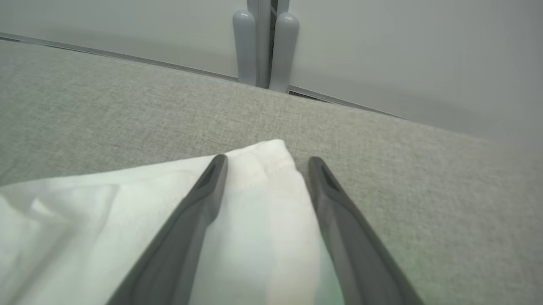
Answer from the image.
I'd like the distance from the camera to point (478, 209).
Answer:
4.3 in
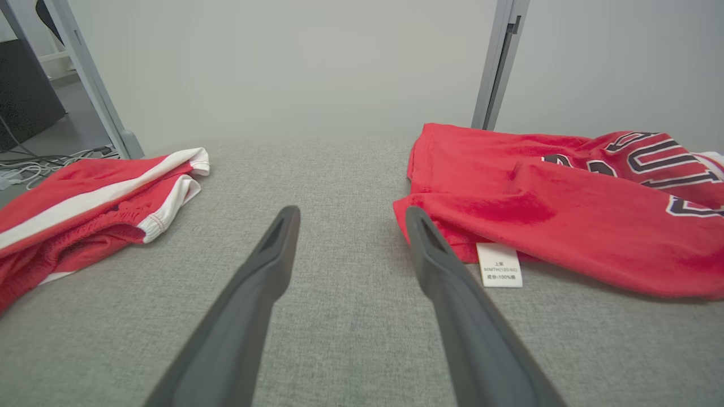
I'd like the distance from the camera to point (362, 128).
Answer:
28.3 in
